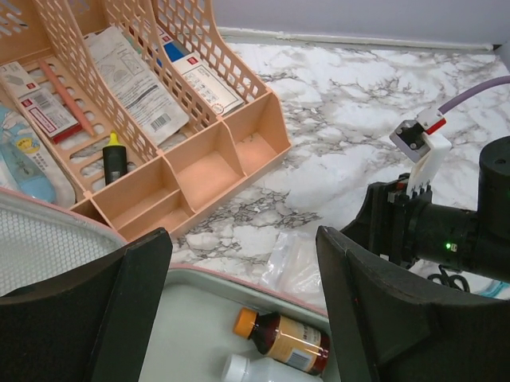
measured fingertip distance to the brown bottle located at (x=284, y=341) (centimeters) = 21.2
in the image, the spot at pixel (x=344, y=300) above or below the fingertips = below
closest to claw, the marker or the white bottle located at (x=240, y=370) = white bottle
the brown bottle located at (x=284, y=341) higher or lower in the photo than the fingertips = lower
